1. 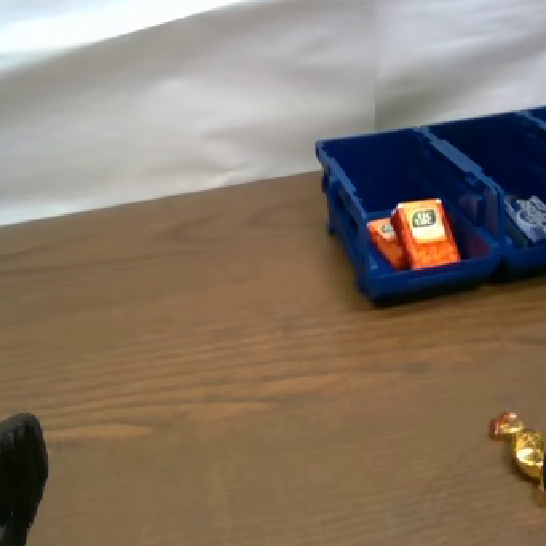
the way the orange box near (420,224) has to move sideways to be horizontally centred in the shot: left.
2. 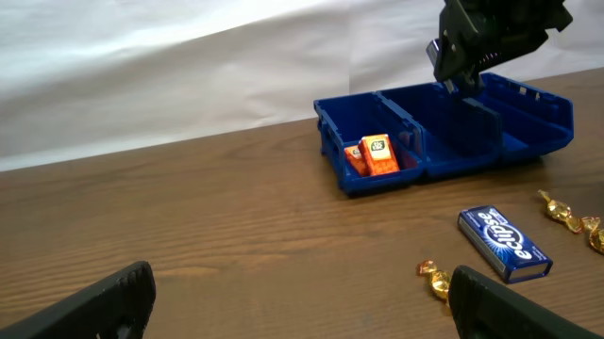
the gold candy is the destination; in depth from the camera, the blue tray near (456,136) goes closer
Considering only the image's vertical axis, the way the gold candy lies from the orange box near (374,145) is down.
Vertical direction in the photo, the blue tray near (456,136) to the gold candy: down.
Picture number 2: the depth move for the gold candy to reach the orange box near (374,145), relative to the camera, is farther
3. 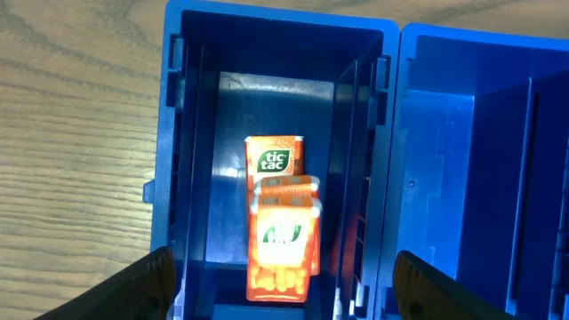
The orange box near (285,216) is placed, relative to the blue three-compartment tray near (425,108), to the left in this shot.
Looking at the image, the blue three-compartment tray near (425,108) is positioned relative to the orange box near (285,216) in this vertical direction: up.
